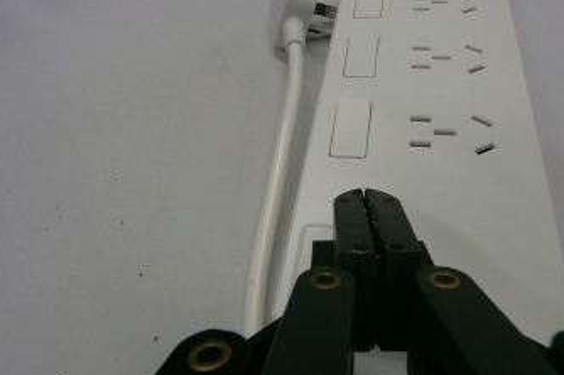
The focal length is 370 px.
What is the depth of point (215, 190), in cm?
16.1
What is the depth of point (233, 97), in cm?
19.2
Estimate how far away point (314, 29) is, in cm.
20.4
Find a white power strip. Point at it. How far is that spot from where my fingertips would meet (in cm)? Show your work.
Where the fingertips would meet: at (360, 224), depth ≈ 11.2 cm
White power strip: at (423, 134), depth ≈ 13.7 cm
Ahead = object depth − fingertip depth = 13.7 − 11.2 = 2.5 cm
Right of the fingertips ≈ 2.5 cm
Down from the fingertips ≈ -3.2 cm
Total distance = √(ahead² + right² + down²) = √(2.5² + 2.5² + (-3.2)²) = 4.8 cm
